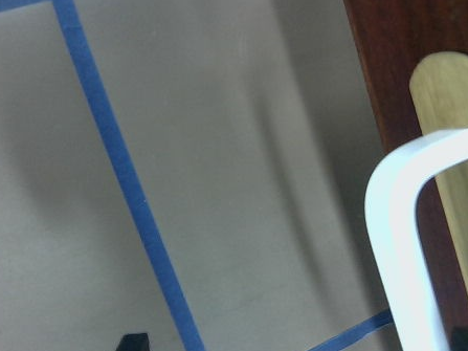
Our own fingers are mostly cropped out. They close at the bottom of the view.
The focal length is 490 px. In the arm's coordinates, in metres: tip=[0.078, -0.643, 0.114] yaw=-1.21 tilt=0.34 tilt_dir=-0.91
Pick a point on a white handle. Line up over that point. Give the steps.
White handle: at (399, 176)
Going straight down, the gripper lands at: (214, 269)
Gap right in the image ~ 0.023 m
Gap up in the image ~ 0.054 m
Image right, in the arm's axes = (cos(yaw), sin(yaw)) = (cos(-1.21), sin(-1.21)) = (0.353, -0.936)
Image up, in the arm's axes = (-sin(yaw), cos(yaw)) = (0.936, 0.353)
Move = gap right * image right + gap up * image up = 0.023 * (0.353, -0.936) + 0.054 * (0.936, 0.353) = (0.059, -0.002) m
New position = tip + move = (0.078, -0.643) + (0.059, -0.002) = (0.137, -0.645) m
Distance to move = sqrt(0.059**2 + (-0.002)**2) = 0.059 m
Lined up to begin with (within 0.02 m)? 0.059 >= 0.02, so no
